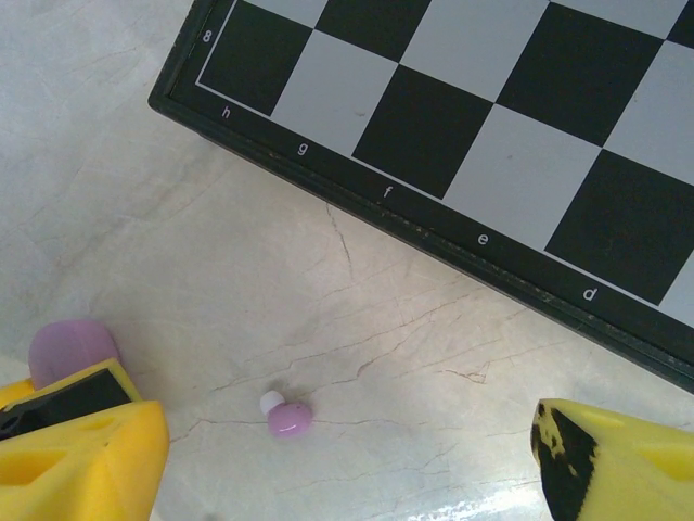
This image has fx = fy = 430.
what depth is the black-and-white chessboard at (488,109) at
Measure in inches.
6.1 inches or so.
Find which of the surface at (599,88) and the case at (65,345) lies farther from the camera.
The more distant is the case at (65,345).
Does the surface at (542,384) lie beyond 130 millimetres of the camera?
yes
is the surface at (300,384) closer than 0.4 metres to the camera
yes
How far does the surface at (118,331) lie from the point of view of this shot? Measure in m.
The camera is 0.243 metres from the surface at (118,331).
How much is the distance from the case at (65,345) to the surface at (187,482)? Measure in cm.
roughly 9.8 centimetres
